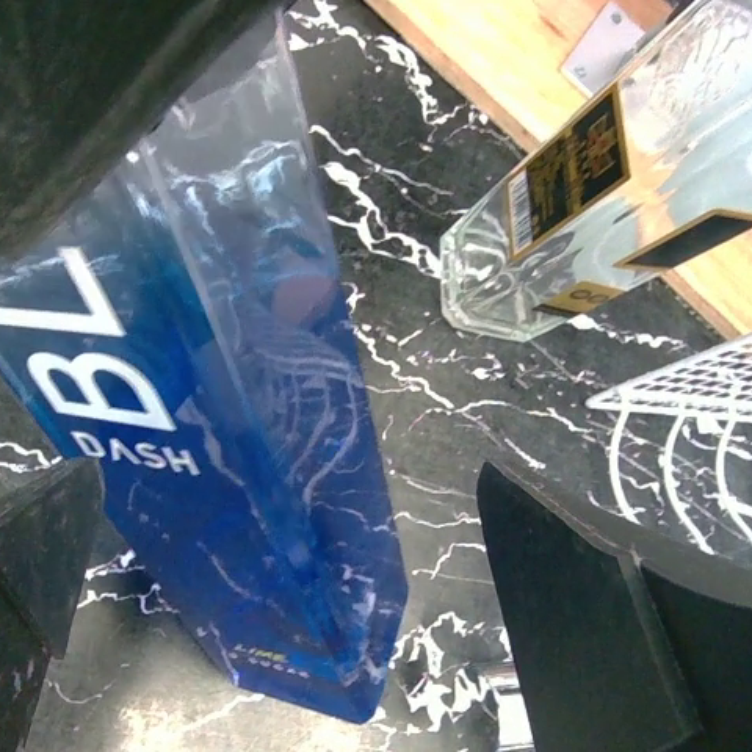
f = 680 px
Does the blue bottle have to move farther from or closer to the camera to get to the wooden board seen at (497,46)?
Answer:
farther
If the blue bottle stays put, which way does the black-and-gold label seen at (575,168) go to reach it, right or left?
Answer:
left
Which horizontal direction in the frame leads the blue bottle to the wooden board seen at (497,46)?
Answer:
right
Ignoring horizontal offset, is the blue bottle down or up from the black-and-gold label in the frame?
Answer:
down
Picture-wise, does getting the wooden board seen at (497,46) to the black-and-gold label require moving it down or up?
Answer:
down
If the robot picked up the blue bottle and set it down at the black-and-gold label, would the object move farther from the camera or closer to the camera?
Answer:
farther
